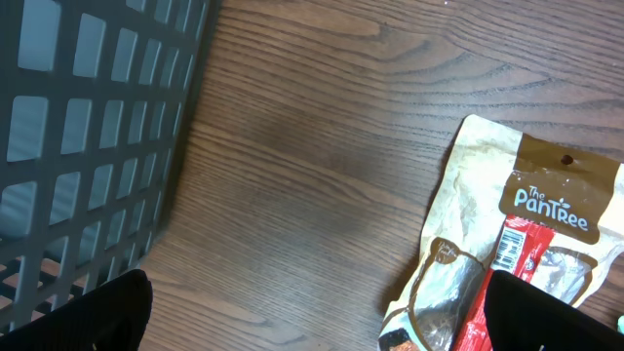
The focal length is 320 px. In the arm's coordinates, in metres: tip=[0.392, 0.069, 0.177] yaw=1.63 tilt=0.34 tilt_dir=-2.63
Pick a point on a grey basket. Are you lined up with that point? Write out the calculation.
Grey basket: pixel (88, 116)
Where the gripper would land: (344, 185)
Gap right in the image ≈ -0.110 m
Gap up in the image ≈ 0.053 m
Image right, in the arm's axes = (cos(yaw), sin(yaw)) = (cos(1.63), sin(1.63)) = (-0.059, 0.998)
Image up, in the arm's axes = (-sin(yaw), cos(yaw)) = (-0.998, -0.059)
Move = gap right * image right + gap up * image up = -0.110 * (-0.059, 0.998) + 0.053 * (-0.998, -0.059) = (-0.046, -0.113) m
Target = tip + move = (0.392, 0.069) + (-0.046, -0.113) = (0.346, -0.044) m
Length of the move = sqrt((-0.046)^2 + (-0.113)^2) = 0.122 m
Lined up (within 0.02 m)? 0.122 >= 0.02, so no
